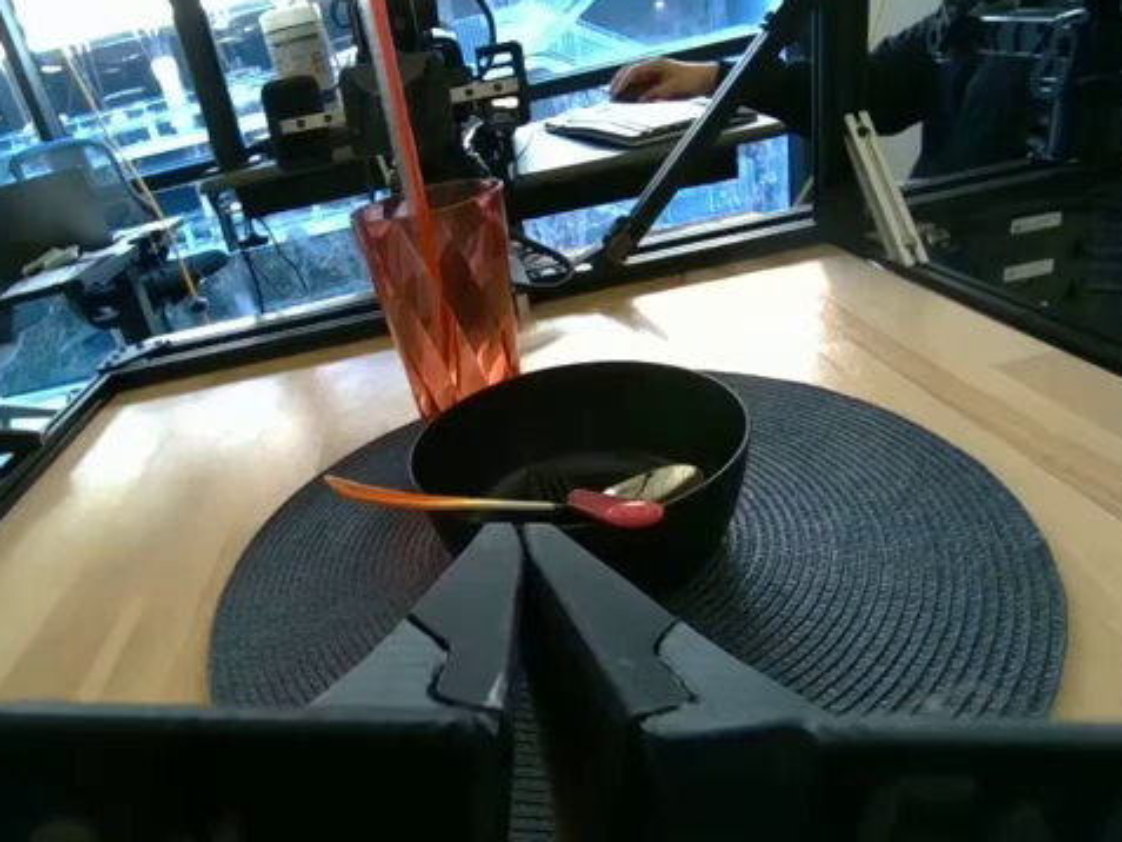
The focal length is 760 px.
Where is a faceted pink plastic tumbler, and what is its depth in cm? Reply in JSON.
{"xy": [450, 321], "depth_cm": 43.9}
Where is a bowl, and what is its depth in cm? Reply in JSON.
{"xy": [575, 426], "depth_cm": 44.1}
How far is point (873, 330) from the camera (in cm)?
53.3
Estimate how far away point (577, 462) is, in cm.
43.6
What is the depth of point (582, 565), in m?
0.089
